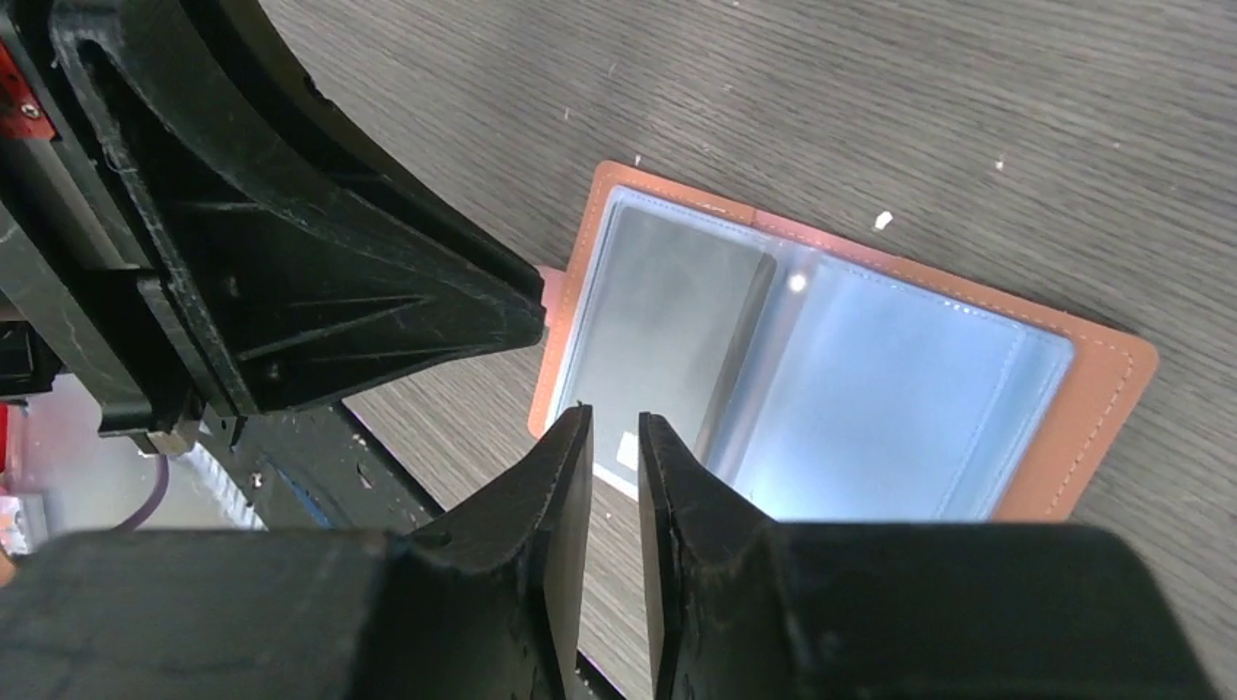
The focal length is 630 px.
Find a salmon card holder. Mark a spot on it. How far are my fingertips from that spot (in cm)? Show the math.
Where the fingertips would meet: at (609, 423), depth ~ 14.9 cm
Salmon card holder: at (878, 393), depth ~ 16.8 cm
Ahead = object depth - fingertip depth = 16.8 - 14.9 = 1.9 cm
Right of the fingertips ~ 7.2 cm
Down from the fingertips ~ -0.6 cm
Distance = sqrt(ahead**2 + right**2 + down**2) = sqrt(1.9**2 + 7.2**2 + (-0.6)**2) = 7.5 cm
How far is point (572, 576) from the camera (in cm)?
12.1
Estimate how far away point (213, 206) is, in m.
0.124
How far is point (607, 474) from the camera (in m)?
0.224
